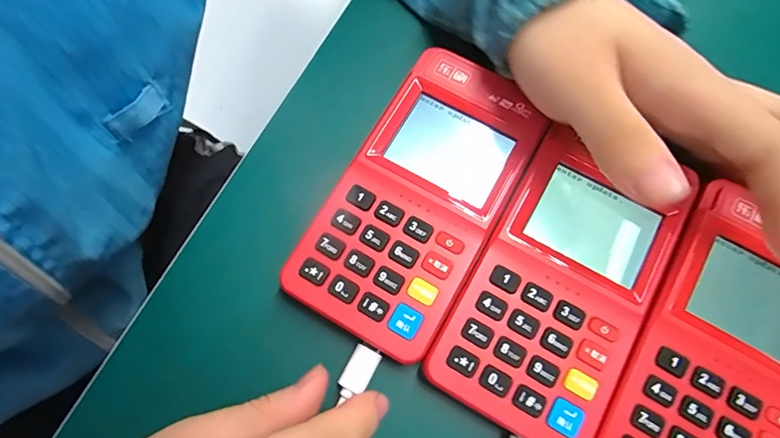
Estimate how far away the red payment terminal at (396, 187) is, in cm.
20.2
